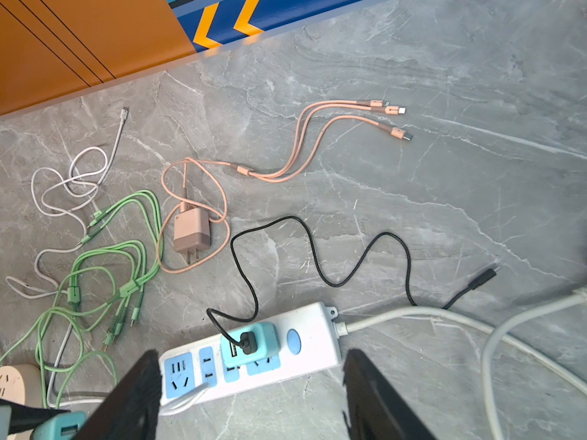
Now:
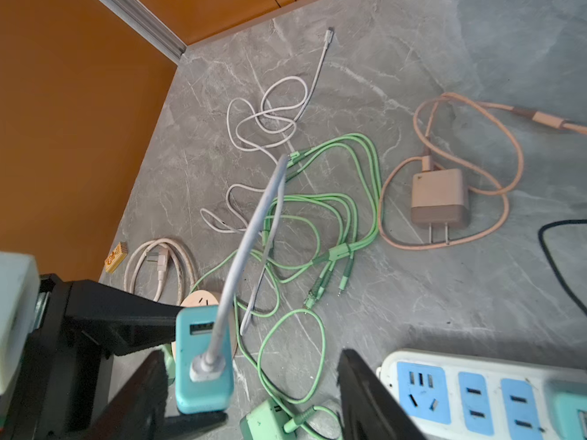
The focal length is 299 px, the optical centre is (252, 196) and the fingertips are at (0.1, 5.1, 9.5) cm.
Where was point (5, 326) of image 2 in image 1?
out of view
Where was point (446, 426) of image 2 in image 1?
[192, 394]
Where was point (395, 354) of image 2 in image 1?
[163, 354]
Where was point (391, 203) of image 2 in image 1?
[168, 240]
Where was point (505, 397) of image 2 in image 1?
[222, 355]
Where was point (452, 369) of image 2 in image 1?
[195, 349]
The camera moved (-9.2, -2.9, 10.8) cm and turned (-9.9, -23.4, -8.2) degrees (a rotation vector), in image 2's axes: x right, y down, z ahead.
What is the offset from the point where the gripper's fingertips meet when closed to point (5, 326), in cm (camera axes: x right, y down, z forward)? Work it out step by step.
Match in image 1: out of view, so can't triangulate
Depth ≈ 8.1 cm
Right of the camera ≈ -6.7 cm
Down from the camera ≈ 3.3 cm
Offset = (right, down, depth) - fingertips = (-6.7, 3.3, 8.1) - (0.1, 5.1, 9.5) = (-6.8, -1.8, -1.4) cm
Between the fingers? no
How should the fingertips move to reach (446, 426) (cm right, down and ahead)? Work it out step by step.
Match in image 1: (192, 394)
Lens distortion: small
Corrected for the turn = (192, 394) rotated by (9.9, 23.4, 8.2) degrees = (294, 324)
Disparity in x = 294 - 446 = -152 px
Pixels from centre = 294 - 252 = 42 px
Depth = (focal length × move right - pixels from centre × move ahead) / disparity = (299 × (-9.2) - 42 × 10.8) / (-152) = (-2750.8 - 453.6) / (-152) = -3204.4 / (-152) = 21.1 cm
Right of the camera ≈ 13.7 cm
Down from the camera ≈ 15.2 cm
Offset = (right, down, depth) - fingertips = (13.7, 15.2, 21.1) - (0.1, 5.1, 9.5) = (13.6, 10.1, 11.6) cm
Between the fingers? no
